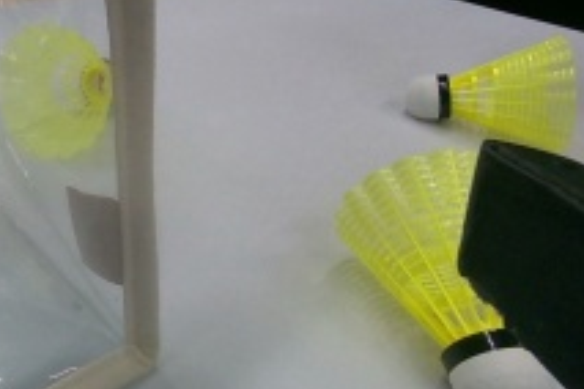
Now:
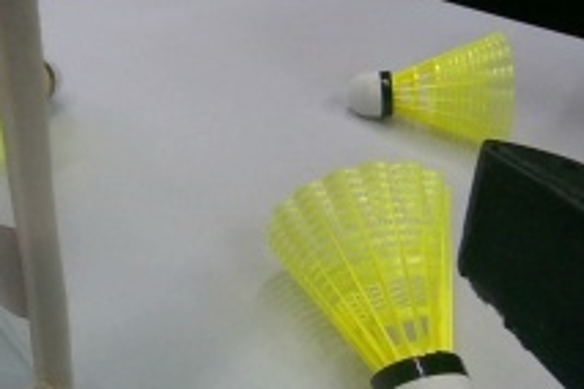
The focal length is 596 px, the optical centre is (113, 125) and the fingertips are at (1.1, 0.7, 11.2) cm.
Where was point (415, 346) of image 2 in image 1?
[485, 321]
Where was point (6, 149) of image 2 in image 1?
[116, 124]
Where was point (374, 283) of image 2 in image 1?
[444, 263]
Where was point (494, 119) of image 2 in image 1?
[555, 121]
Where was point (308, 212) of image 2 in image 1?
[377, 197]
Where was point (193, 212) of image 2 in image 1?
[260, 203]
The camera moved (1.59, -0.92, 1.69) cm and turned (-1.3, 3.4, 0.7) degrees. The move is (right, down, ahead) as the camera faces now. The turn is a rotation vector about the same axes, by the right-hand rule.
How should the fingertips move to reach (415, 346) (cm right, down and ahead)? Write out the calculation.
Same point in image 1: (485, 321)
Lens distortion: small
Corrected for the turn = (485, 321) rotated by (1.3, -3.4, -0.7) degrees = (437, 296)
Parallax in y = 296 - 346 = -50 px
Pixels from centre = 296 - 125 = 171 px
Depth = (focal length * move down - pixels from centre * move ahead) / parallax = (596 * (-0.92) - 171 * 1.69) / (-50) = (-548.32 - 288.99) / (-50) = -837.31 / (-50) = 16.7 cm
Right of the camera = (x - centre x) * depth / focal length = (415 - 113) * 16.7 / 596 = 8.5 cm
Down from the camera = (y - centre y) * depth / focal length = (346 - 125) * 16.7 / 596 = 6.2 cm
From the fingertips = (right, down, depth) - fingertips = (8.5, 6.2, 16.7) - (1.1, 0.7, 11.2) = (7.4, 5.5, 5.5) cm
If I closed now, would that point be between the fingertips? no
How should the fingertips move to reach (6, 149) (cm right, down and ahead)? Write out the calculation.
Same point in image 1: (116, 124)
Lens distortion: small
Corrected for the turn = (116, 124) rotated by (1.3, -3.4, -0.7) degrees = (81, 111)
Parallax in x = 81 - 6 = 75 px
Pixels from centre = 81 - 113 = -32 px
Depth = (focal length * move right - pixels from centre * move ahead) / parallax = (596 * 1.59 - (-32) * 1.69) / 75 = (947.64 - (-54.08)) / 75 = 1001.72 / 75 = 13.4 cm
Right of the camera = (x - centre x) * depth / focal length = (6 - 113) * 13.4 / 596 = -2.4 cm
Down from the camera = (y - centre y) * depth / focal length = (149 - 125) * 13.4 / 596 = 0.5 cm
From the fingertips = (right, down, depth) - fingertips = (-2.4, 0.5, 13.4) - (1.1, 0.7, 11.2) = (-3.5, -0.2, 2.2) cm
If I closed now, would that point be between the fingertips? no
